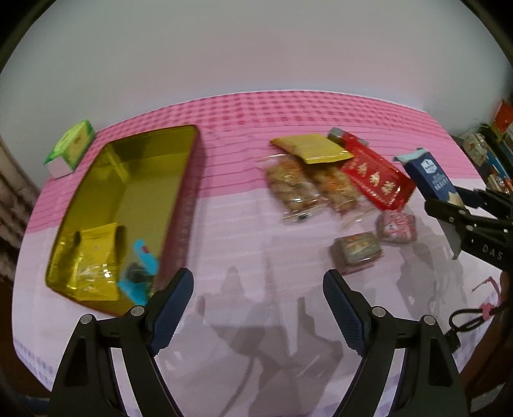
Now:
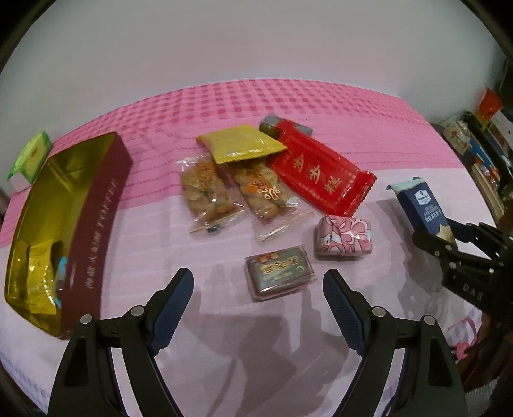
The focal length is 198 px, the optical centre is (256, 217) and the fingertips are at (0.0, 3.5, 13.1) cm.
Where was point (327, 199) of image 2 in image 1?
[383, 199]
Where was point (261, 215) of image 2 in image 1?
[340, 207]
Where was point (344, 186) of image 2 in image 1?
[395, 189]
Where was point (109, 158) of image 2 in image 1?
[193, 148]
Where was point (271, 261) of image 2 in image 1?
[354, 241]
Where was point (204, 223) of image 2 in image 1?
[293, 212]
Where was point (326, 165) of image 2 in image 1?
[382, 172]
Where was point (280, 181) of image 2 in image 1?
[350, 183]
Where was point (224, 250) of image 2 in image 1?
[312, 234]
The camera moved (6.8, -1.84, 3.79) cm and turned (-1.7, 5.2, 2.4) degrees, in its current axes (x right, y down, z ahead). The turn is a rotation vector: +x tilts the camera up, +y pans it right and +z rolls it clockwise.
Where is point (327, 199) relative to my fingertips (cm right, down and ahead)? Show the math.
Match in image 1: (383, 199)
Lens distortion: too large to triangulate
Depth ~ 17.9 cm
Right of the camera ~ 6.7 cm
Down from the camera ~ -1.6 cm
From the fingertips = (right, down, depth) - fingertips = (6.7, -1.6, 17.9) - (0.0, 3.5, 13.1) = (6.7, -5.1, 4.8) cm
Would closing now pinch that exact spot? no
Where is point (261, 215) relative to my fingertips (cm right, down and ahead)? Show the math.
Match in image 1: (340, 207)
Lens distortion: too large to triangulate
Depth ~ 17.4 cm
Right of the camera = (x - centre x) * depth / focal length = (261 - 256) * 17.4 / 198 = 0.4 cm
Down from the camera = (y - centre y) * depth / focal length = (215 - 217) * 17.4 / 198 = -0.2 cm
From the fingertips = (right, down, depth) - fingertips = (0.4, -0.2, 17.4) - (0.0, 3.5, 13.1) = (0.4, -3.7, 4.3) cm
Would closing now pinch that exact spot? no
